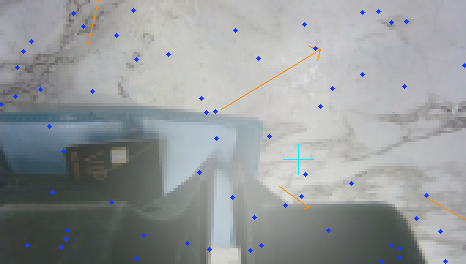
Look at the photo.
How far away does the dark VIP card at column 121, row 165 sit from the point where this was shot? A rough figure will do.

6 in

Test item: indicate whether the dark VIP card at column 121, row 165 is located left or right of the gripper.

left

